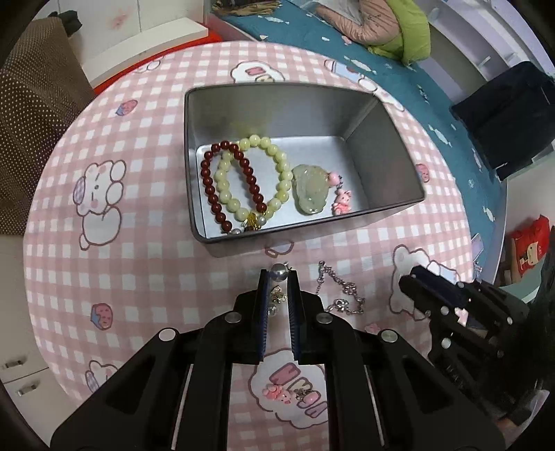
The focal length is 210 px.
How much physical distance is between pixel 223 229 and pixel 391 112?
266 millimetres

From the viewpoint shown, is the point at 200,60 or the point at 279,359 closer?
the point at 279,359

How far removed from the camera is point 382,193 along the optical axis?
0.164 metres

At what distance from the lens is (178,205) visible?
0.150 meters

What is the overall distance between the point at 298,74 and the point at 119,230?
0.254 metres

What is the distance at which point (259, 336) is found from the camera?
0.225ft

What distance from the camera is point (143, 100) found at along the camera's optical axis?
0.165 metres

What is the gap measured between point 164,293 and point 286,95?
0.539 feet

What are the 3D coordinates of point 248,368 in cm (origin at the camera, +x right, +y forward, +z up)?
(-2.2, 13.1, -10.9)

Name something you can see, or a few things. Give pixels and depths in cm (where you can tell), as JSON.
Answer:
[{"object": "pearl earring", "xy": [279, 272], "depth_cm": 12.7}, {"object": "pink charm", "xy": [342, 205], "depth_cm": 17.6}, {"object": "silver chain", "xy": [342, 295]}, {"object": "grey metal tin", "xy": [305, 90], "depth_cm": 12.6}, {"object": "red bead bracelet", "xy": [250, 180]}, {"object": "jade pendant", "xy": [309, 189], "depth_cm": 16.7}]

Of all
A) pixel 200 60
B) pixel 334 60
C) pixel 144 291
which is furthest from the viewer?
pixel 334 60

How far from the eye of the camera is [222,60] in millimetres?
198

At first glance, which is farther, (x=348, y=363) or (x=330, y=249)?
(x=330, y=249)

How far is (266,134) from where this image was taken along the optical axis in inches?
6.78

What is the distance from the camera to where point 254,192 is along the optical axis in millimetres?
153

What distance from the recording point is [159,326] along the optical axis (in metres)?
0.125

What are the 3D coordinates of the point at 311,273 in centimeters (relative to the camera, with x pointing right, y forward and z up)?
(2.6, 16.0, -3.9)

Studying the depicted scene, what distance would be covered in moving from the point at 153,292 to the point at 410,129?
35.3 centimetres
